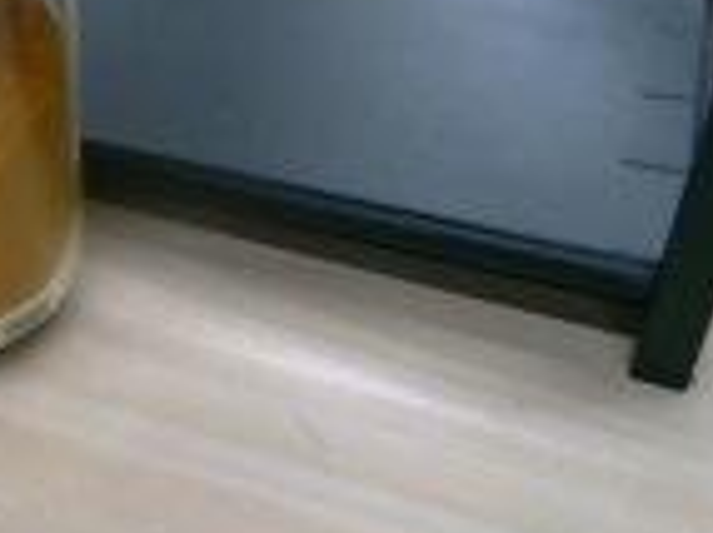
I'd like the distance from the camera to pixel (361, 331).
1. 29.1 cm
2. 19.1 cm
1.
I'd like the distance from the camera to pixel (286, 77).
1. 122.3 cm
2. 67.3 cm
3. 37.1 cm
3.
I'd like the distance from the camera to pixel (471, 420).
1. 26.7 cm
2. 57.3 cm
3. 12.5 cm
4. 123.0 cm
1.
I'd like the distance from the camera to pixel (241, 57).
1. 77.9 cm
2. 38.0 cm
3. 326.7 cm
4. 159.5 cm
2.
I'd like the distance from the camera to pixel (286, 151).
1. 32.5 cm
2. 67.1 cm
1.
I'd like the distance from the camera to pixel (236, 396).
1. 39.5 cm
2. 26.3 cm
2.
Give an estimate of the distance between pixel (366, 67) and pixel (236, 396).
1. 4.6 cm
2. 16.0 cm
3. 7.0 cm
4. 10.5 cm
2.
